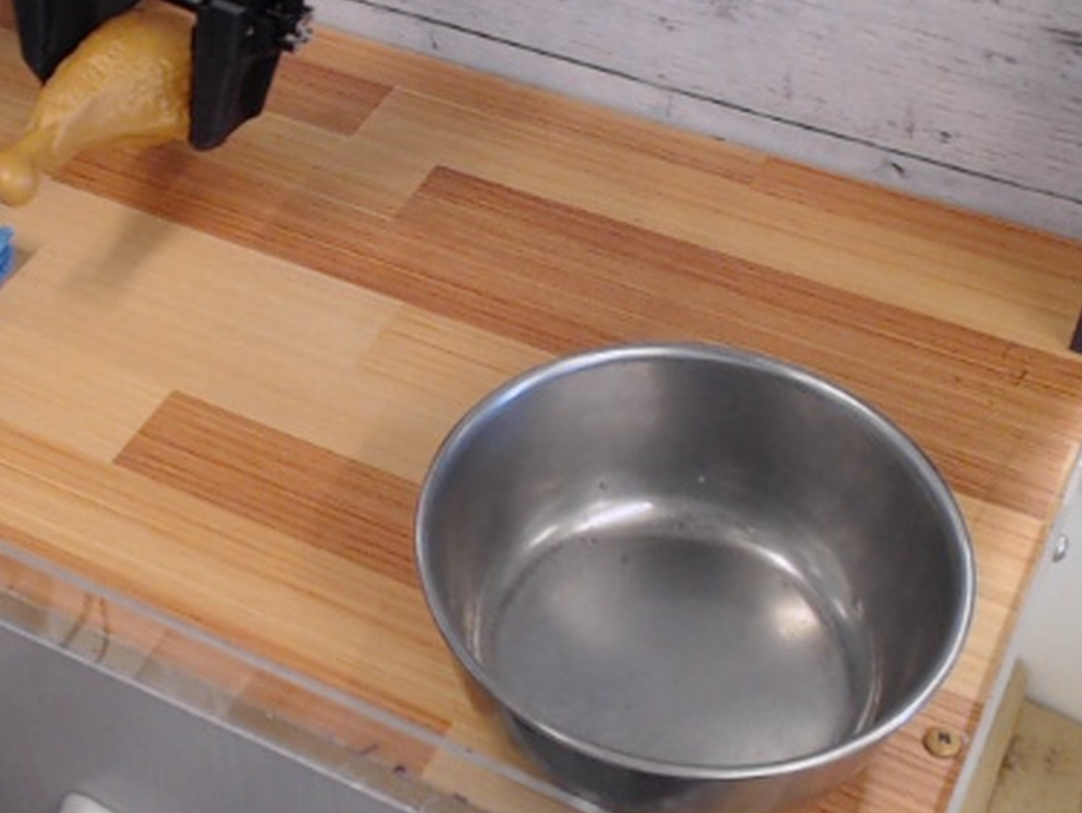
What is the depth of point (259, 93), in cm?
50.6
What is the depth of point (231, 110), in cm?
48.7
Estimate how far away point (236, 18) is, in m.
0.464
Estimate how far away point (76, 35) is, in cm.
52.1
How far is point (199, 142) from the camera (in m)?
0.499
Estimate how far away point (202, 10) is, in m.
0.468
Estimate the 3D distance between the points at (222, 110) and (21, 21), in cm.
6.8
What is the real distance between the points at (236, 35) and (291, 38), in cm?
1.5
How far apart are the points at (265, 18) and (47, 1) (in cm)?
7.0
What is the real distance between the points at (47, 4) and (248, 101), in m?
0.063
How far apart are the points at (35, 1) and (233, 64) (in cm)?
6.6
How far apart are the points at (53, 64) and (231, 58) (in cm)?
7.1
